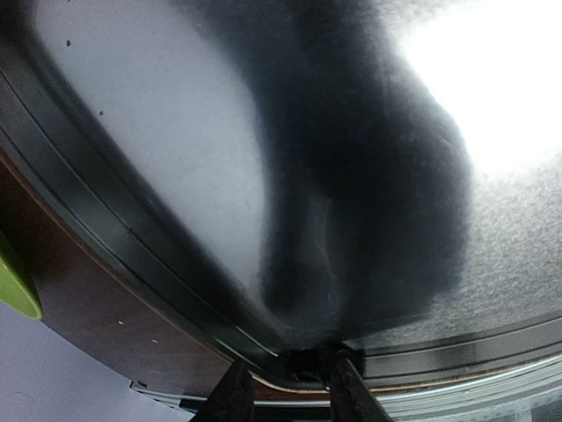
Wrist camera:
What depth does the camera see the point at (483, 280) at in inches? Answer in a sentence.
It's 2.7 inches away.
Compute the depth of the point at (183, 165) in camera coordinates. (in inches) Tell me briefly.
About 2.4 inches.
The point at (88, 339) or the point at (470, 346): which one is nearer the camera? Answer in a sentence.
The point at (470, 346) is closer.
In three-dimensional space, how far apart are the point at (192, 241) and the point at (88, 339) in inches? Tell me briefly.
Around 8.9 inches, point to point.
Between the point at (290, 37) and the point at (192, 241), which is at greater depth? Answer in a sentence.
The farther one is the point at (192, 241).
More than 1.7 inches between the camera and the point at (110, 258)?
yes
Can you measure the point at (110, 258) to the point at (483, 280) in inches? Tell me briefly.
About 3.9 inches apart.
